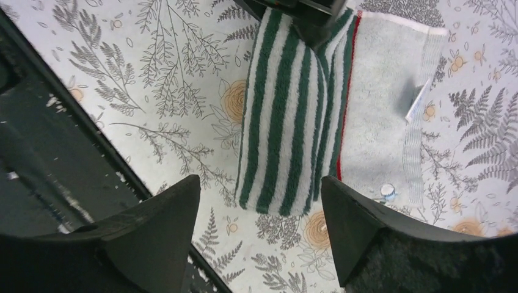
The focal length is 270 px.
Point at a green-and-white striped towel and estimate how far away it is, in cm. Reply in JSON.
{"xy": [297, 76], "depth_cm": 18.2}
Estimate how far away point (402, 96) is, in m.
0.250
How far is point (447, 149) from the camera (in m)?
0.283
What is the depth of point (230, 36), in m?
0.230
